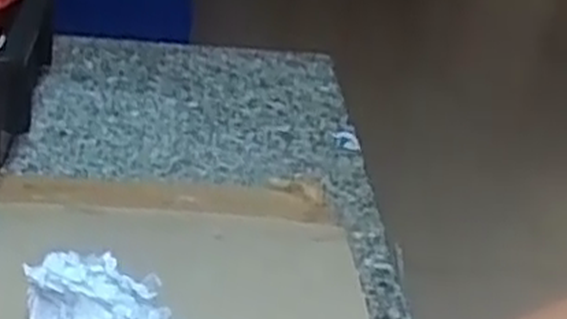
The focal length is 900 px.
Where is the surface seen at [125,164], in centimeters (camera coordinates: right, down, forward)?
(-11.7, 0.4, 66.1)

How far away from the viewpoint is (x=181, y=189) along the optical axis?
0.623 meters

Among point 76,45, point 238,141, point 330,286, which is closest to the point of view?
point 330,286

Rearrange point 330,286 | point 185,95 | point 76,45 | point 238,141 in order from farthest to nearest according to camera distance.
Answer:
1. point 76,45
2. point 185,95
3. point 238,141
4. point 330,286

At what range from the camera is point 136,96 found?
0.795 meters

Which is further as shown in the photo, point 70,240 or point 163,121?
point 163,121

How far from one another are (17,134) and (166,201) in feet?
0.510

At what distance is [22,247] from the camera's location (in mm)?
531

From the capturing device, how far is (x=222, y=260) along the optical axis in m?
0.545

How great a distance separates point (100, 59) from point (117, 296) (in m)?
0.491

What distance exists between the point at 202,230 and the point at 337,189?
131 mm

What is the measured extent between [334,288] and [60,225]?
174 millimetres

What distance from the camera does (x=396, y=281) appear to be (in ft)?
1.764

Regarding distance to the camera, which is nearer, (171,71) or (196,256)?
(196,256)

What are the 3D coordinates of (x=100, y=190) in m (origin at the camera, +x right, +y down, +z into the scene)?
(-0.123, 0.021, 0.599)

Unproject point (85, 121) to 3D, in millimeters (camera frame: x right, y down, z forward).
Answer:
(-162, -31, 730)

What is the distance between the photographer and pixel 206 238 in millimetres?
550

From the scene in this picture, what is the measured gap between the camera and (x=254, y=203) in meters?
0.602

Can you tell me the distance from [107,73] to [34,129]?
0.167 metres

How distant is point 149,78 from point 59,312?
1.533 ft

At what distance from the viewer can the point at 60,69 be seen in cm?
84.3

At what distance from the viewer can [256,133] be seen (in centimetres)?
73.6

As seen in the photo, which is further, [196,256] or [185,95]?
[185,95]
